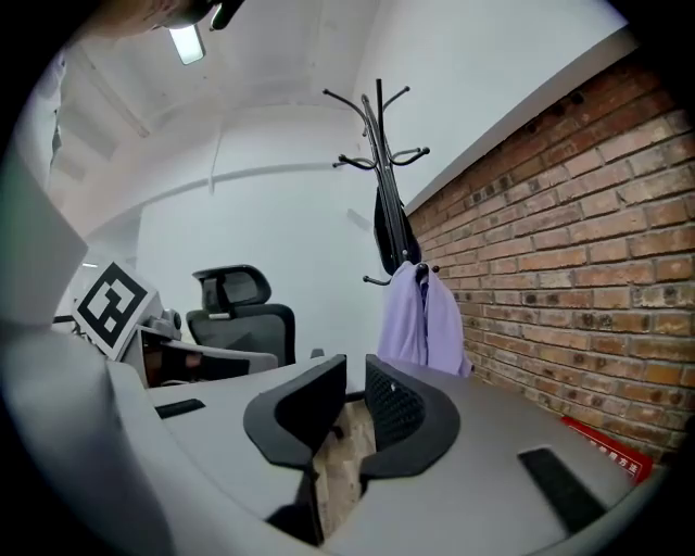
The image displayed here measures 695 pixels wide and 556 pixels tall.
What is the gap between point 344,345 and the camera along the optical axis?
1.247 metres

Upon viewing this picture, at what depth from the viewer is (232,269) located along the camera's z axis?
1.639 feet

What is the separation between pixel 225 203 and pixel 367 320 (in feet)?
5.108

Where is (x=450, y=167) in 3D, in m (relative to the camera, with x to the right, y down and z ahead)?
(0.376, -0.411, 0.501)

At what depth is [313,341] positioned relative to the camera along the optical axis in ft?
3.977

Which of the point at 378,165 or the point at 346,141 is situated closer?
the point at 378,165

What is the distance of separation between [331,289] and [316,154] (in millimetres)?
1223

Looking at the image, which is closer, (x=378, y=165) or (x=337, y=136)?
(x=378, y=165)

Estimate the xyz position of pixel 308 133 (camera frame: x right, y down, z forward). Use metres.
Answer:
(-0.407, -1.388, 1.270)

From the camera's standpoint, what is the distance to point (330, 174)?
1337 mm

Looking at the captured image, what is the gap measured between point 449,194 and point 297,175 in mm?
1223

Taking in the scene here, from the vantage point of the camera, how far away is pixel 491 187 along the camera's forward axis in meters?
0.451

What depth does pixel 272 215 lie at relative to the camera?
121.2 cm

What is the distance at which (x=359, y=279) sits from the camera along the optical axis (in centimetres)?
129.9

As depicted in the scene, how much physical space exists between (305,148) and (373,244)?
3.624 feet

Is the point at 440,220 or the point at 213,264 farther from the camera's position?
the point at 213,264

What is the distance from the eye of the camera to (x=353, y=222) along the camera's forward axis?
1.343m
